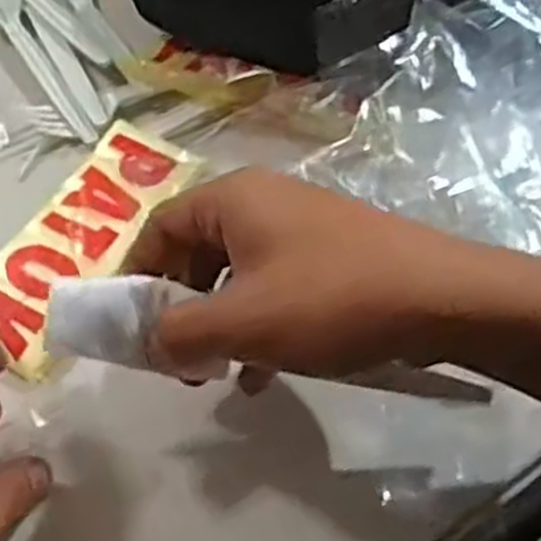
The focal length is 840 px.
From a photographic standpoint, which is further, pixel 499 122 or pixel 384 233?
pixel 499 122

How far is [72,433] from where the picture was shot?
334mm

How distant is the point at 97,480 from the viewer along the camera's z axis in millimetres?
324

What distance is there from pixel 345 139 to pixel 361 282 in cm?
14.6

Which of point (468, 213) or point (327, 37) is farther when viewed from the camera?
point (327, 37)

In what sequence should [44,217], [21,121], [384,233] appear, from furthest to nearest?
[21,121]
[44,217]
[384,233]

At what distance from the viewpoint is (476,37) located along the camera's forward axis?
0.368 meters

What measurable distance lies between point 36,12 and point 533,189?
0.932 feet

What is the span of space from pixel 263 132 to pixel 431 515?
0.187 m

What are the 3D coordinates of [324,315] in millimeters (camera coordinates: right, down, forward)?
(16, 13, 248)

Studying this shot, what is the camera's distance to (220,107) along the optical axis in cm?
41.1

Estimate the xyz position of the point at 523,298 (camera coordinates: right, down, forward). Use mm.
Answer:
(71, 8, 238)

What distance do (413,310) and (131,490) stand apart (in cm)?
14.3

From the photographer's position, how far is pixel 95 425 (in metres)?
0.336

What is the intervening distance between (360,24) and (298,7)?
1.24 inches

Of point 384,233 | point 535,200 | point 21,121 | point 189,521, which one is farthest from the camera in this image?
point 21,121

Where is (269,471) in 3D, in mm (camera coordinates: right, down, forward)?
(-1, 77, 321)

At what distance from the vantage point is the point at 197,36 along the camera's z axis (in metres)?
0.425

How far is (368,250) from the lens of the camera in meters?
0.245

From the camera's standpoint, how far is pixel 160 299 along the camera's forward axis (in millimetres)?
296

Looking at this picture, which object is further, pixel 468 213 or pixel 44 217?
pixel 44 217

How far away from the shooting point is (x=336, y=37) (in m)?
0.393

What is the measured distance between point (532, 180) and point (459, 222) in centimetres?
4.0
